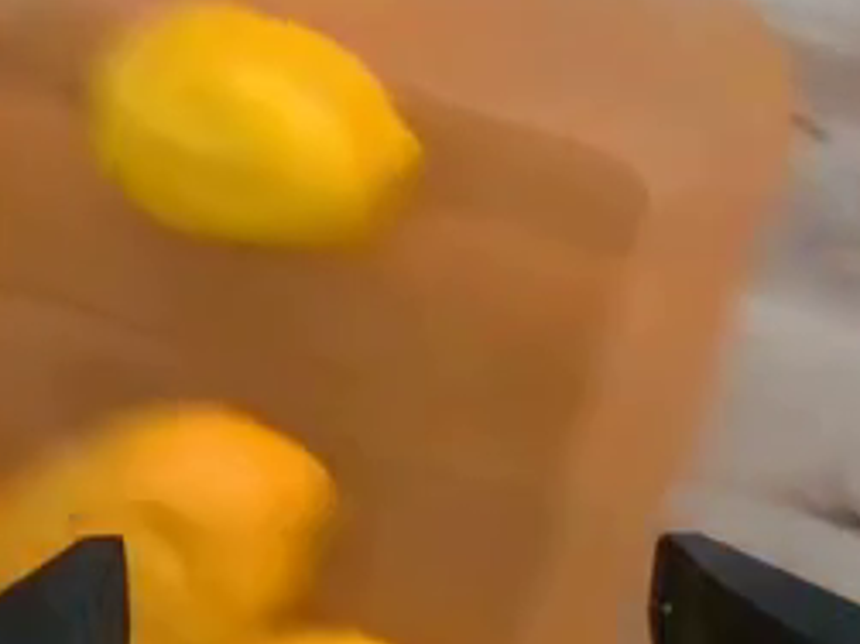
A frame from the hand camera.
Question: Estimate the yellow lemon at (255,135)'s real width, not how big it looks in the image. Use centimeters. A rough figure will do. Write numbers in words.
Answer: Five centimetres

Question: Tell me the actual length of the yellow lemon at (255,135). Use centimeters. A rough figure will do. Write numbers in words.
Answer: Seven centimetres

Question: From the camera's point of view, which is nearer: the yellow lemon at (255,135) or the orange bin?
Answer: The yellow lemon

